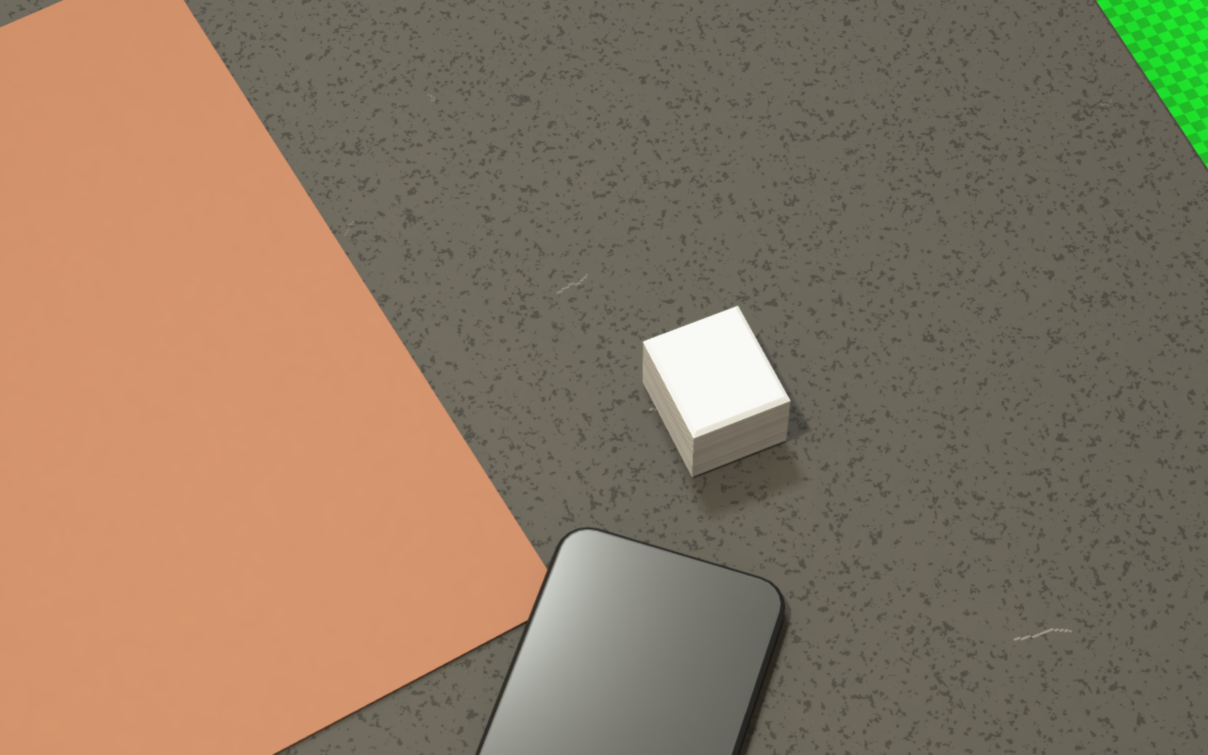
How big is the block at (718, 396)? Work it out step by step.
Real size: about 4.3 cm
Opposite edges: (682, 326), (748, 454)
Size in the image = sqrt((748 - 682)^2 + (454 - 326)^2) = 144 px
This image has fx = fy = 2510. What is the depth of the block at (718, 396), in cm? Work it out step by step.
Depth = focal length * real size / size in the image = 2510 * 4.3 / 144 = 75.0 cm
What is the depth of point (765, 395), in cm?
74.0
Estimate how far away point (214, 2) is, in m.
0.853
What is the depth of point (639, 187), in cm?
81.2
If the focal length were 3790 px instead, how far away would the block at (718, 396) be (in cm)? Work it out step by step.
Depth = focal length * real size / size in the image = 3790 * 4.3 / 144 = 113.2 cm
